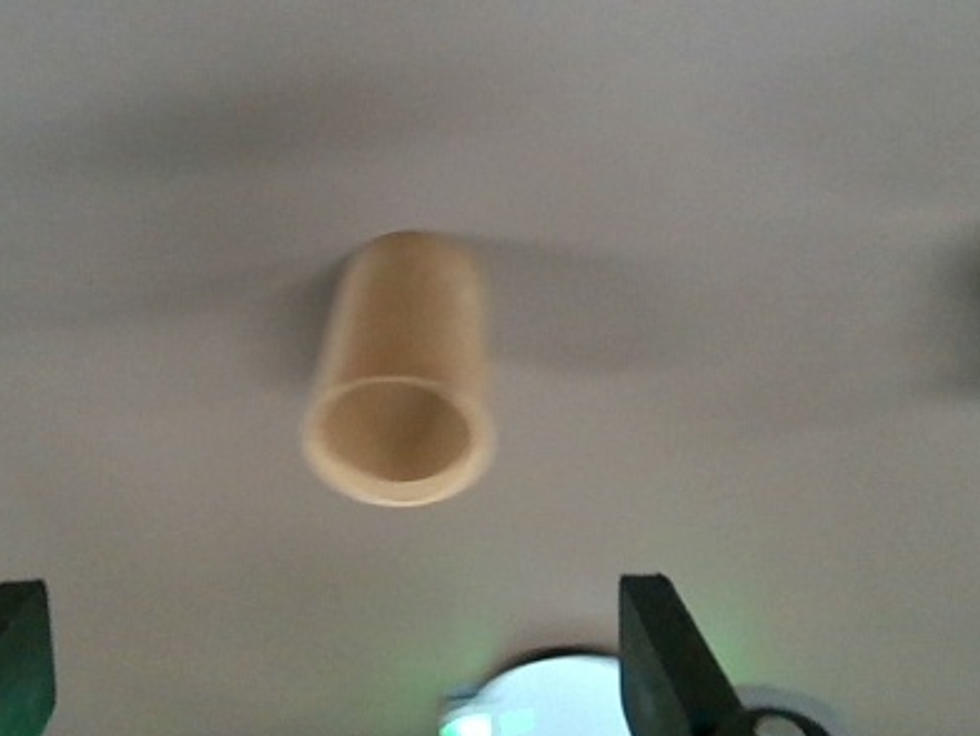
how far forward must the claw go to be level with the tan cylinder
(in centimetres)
32.1
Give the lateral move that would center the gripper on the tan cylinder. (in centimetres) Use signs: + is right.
1.3
